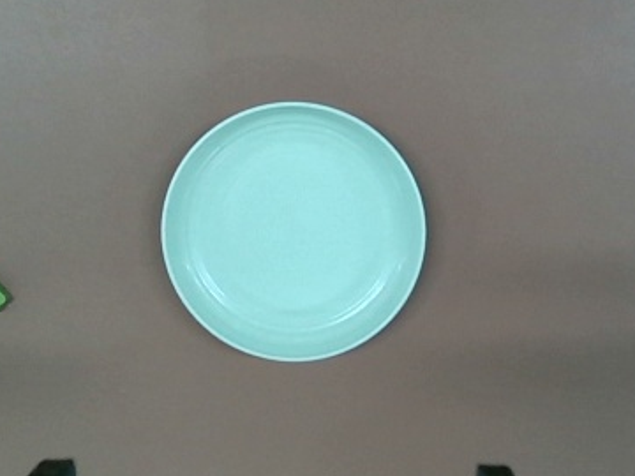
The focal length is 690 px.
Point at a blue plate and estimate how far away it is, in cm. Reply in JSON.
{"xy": [293, 212], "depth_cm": 52.6}
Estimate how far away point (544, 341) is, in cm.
55.0
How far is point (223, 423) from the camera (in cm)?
56.5
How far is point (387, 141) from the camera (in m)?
0.499
